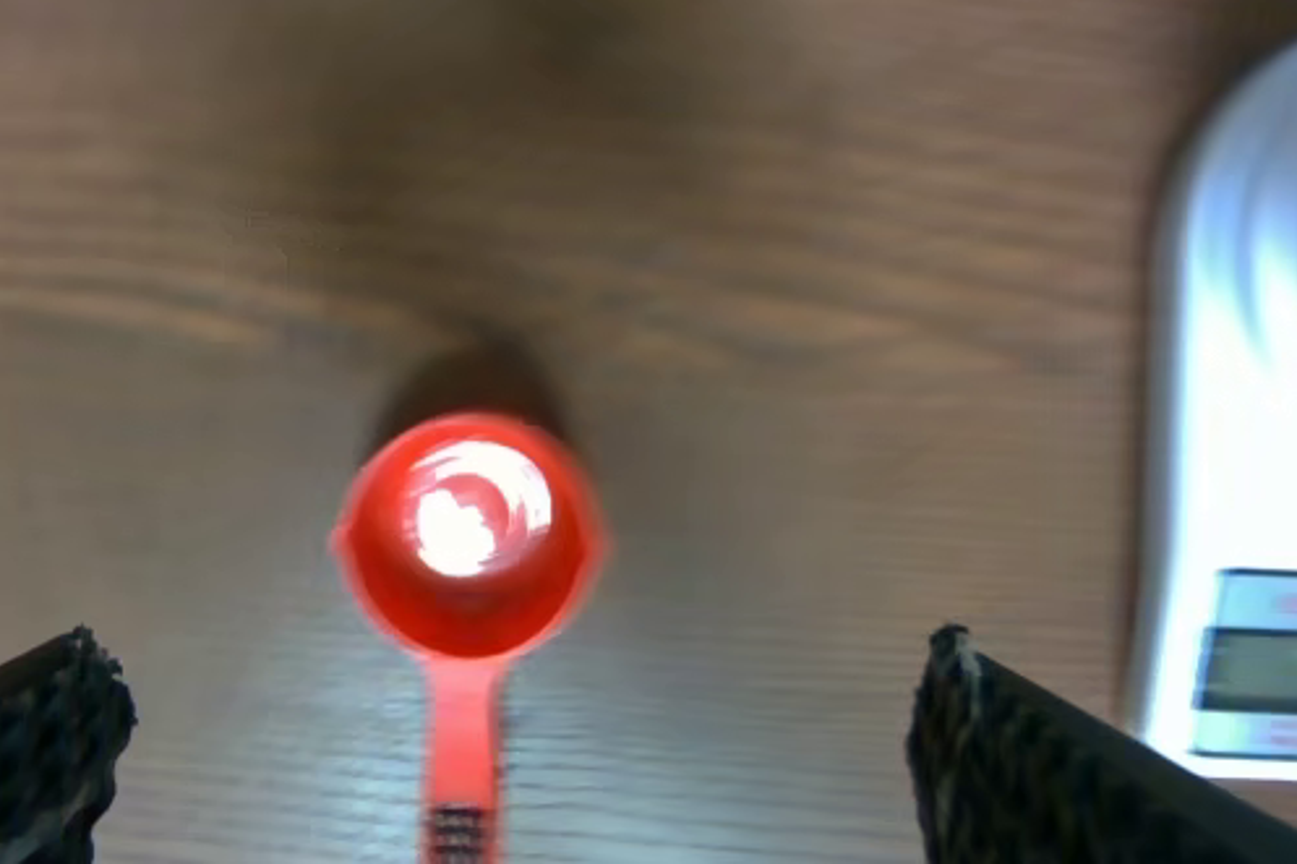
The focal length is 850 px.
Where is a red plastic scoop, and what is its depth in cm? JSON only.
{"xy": [471, 546], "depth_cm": 23.2}
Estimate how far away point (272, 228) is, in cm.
24.7
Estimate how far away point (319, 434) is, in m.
0.25
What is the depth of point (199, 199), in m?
0.25
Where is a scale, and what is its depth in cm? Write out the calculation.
Position in the image: (1240, 693)
Edge pixels: (1242, 90), (1242, 776)
Size in the image = 776 − 90 = 686 px
True size ≈ 19.5 cm
Depth = focal length × true size ÷ size in the image = 850 × 19.5 ÷ 686 = 24.2 cm
